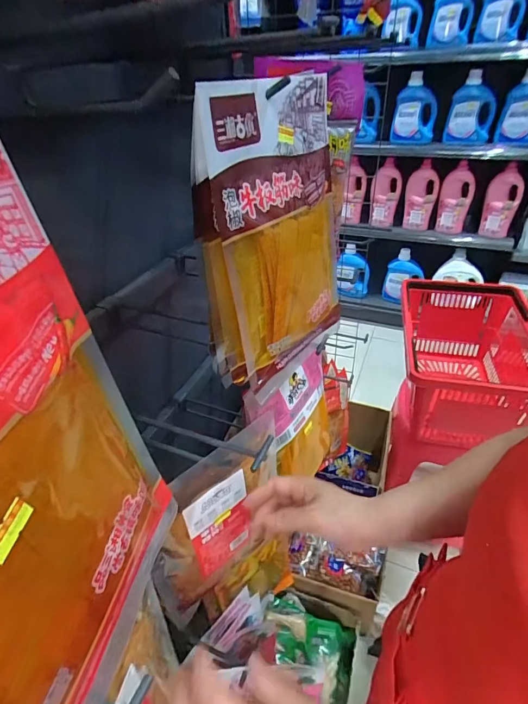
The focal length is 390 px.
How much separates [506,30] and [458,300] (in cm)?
110.4

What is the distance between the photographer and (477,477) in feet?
1.240

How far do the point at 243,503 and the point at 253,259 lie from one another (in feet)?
0.875

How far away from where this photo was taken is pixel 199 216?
316mm

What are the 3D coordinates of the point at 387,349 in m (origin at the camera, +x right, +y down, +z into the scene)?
(0.642, -0.016, 2.023)

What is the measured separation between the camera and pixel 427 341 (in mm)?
1218

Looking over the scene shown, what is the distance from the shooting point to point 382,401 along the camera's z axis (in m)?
2.013

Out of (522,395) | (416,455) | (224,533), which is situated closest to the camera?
(224,533)

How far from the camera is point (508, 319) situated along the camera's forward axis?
112.9cm

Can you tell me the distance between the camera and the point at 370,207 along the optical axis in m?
1.858

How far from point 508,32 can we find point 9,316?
77.63 inches

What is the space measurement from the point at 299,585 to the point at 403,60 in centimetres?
192.0

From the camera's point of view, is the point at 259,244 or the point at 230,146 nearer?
the point at 230,146

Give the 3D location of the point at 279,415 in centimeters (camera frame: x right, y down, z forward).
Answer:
(2.0, 8.3, 50.8)

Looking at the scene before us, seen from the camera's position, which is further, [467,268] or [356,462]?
[467,268]

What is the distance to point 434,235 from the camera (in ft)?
5.999

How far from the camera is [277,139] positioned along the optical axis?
0.330 metres

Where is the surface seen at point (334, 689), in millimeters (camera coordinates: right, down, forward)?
(137, 653, 753)

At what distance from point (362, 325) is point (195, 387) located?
1395 mm

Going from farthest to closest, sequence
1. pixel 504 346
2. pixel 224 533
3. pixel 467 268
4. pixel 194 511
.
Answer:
pixel 467 268 > pixel 504 346 > pixel 224 533 > pixel 194 511

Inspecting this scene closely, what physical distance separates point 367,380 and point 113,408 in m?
1.881

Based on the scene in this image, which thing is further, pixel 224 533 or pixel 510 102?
pixel 510 102

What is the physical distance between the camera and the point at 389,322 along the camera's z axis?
6.794ft
